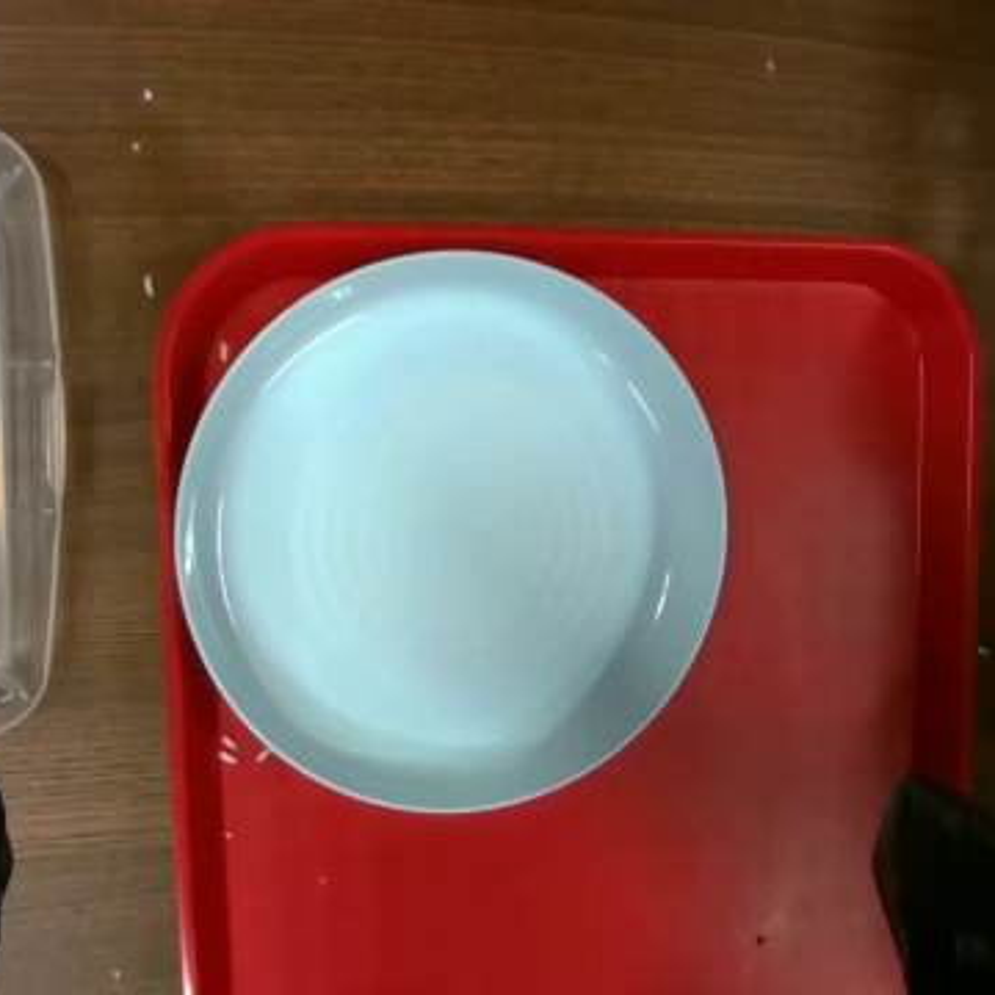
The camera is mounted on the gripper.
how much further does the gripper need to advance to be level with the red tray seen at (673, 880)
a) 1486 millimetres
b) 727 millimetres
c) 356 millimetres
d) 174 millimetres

d

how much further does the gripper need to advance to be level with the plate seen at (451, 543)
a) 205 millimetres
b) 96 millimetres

a

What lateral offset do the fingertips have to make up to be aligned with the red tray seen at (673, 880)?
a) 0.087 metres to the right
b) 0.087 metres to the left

a

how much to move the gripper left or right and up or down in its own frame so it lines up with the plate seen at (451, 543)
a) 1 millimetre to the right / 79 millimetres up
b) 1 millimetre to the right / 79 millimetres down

b

